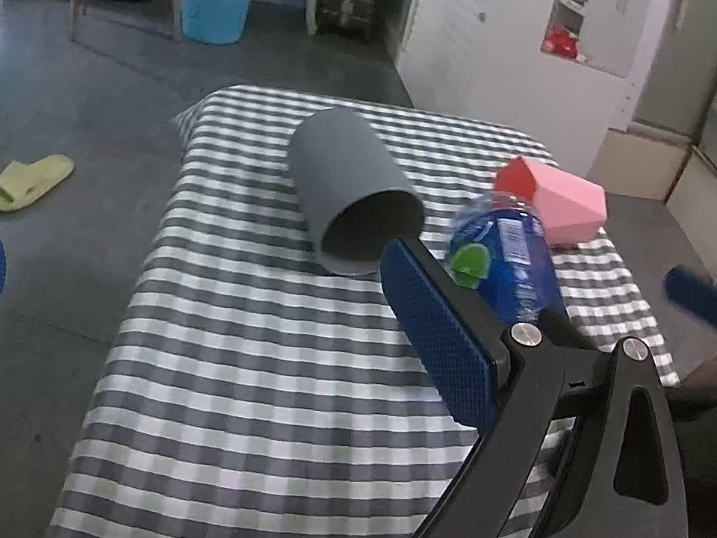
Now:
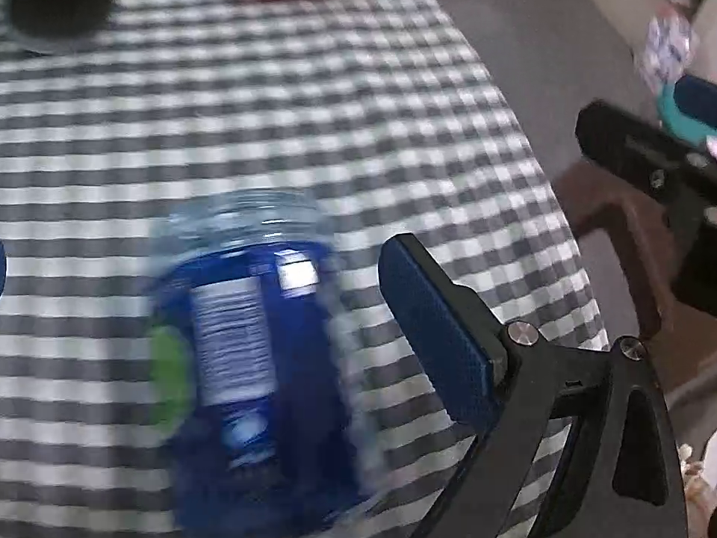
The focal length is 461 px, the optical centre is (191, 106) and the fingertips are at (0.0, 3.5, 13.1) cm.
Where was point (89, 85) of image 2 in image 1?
[380, 314]
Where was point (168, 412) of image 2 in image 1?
out of view
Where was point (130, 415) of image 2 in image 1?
out of view
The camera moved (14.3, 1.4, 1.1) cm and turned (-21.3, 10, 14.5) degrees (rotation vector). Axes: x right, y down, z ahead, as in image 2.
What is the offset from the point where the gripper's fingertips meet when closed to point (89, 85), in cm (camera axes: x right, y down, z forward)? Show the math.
Match in image 1: (380, 314)
Lens distortion: too large to triangulate
Depth: about 26.6 cm
Right of the camera = (x - centre x) * depth / focal length = (89 - 191) * 26.6 / 461 = -5.9 cm
Down from the camera = (y - centre y) * depth / focal length = (85 - 106) * 26.6 / 461 = -1.2 cm
From the fingertips = (right, down, depth) - fingertips = (-5.9, -1.2, 26.6) - (0.0, 3.5, 13.1) = (-5.9, -4.7, 13.5) cm
Between the fingers? no
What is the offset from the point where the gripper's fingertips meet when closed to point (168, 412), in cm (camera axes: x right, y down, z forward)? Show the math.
Match in image 1: out of view, so can't triangulate
Depth: about 11.7 cm
Right of the camera: about -0.7 cm
Down from the camera: about 9.2 cm
From the fingertips = (right, down, depth) - fingertips = (-0.7, 9.2, 11.7) - (0.0, 3.5, 13.1) = (-0.7, 5.7, -1.4) cm
Between the fingers? no
